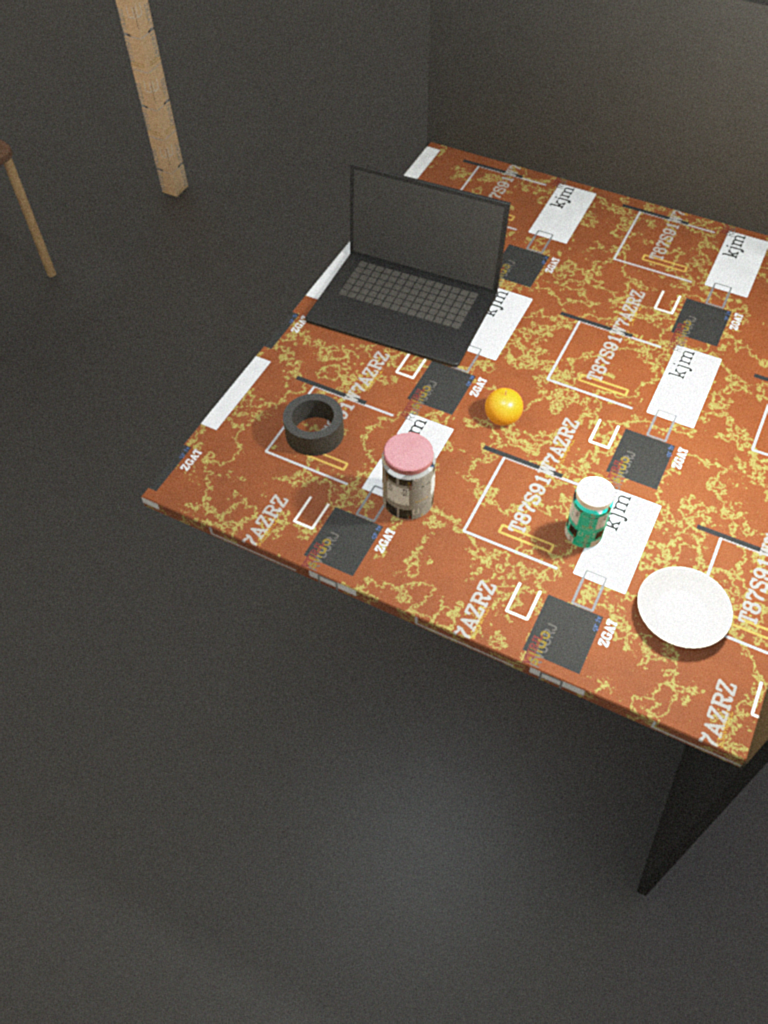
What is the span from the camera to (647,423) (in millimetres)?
1681

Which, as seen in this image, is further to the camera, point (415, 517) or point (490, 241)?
point (490, 241)

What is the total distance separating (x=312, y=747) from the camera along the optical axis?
2.09 m

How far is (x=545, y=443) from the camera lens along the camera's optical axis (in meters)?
1.66

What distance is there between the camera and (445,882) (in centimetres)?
192.0

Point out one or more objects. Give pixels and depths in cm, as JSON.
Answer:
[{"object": "plate", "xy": [685, 607], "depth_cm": 145.3}]

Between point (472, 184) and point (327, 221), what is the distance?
119.4 centimetres

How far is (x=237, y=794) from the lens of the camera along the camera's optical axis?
6.674ft

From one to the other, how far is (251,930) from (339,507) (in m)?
0.93

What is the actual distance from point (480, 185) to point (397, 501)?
0.95m

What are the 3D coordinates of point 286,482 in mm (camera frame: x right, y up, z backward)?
(-171, 52, -1614)

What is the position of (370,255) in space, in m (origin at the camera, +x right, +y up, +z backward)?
(-0.028, 0.541, -1.934)

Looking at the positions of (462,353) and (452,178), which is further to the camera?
(452,178)

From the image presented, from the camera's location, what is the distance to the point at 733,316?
1841mm

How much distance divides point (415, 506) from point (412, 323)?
18.55 inches

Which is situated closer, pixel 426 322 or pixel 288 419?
pixel 288 419

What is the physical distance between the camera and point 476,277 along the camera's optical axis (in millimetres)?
1863

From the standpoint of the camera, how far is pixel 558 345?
1801 mm
